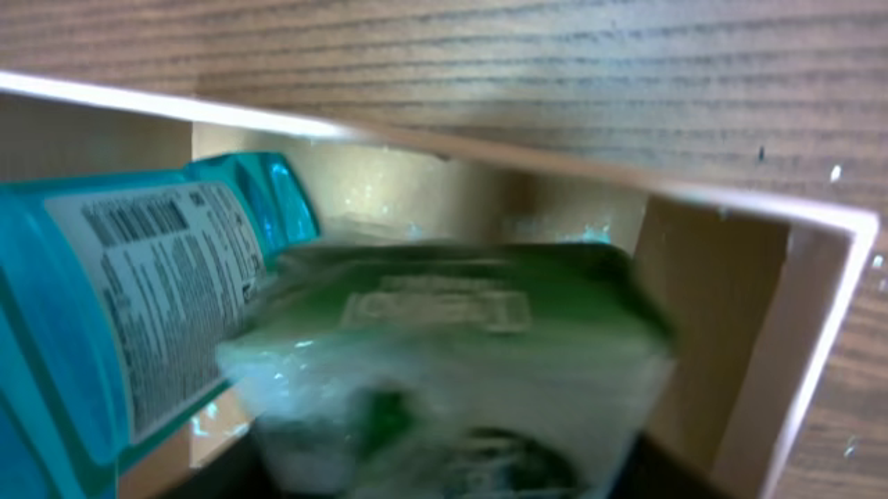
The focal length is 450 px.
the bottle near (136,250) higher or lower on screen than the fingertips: higher
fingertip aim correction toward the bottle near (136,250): 7 cm left and 3 cm up
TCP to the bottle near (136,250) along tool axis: 2 cm
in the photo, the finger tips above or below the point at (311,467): above
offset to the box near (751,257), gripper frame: 11 cm right, 0 cm up and 7 cm forward
